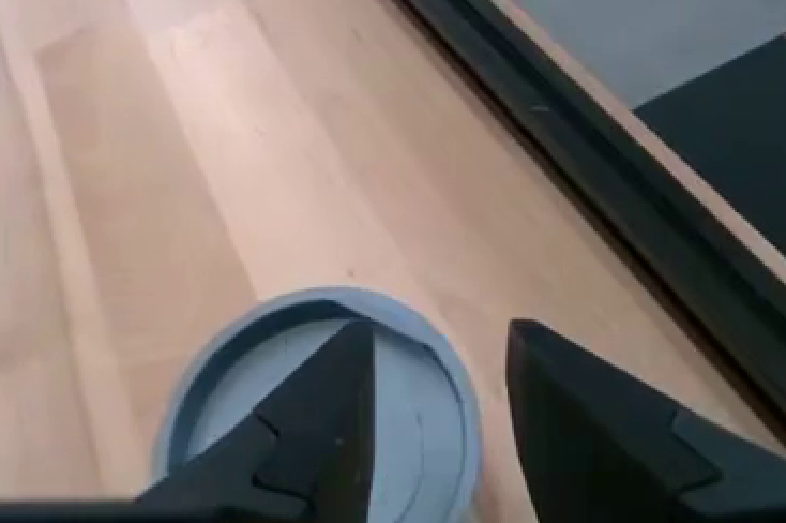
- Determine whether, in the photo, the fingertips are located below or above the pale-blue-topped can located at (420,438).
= above
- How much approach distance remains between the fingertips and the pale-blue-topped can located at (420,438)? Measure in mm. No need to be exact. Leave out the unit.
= 13
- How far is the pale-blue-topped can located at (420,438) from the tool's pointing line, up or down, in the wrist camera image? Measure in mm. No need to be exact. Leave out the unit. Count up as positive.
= -25
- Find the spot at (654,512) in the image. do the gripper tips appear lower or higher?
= higher
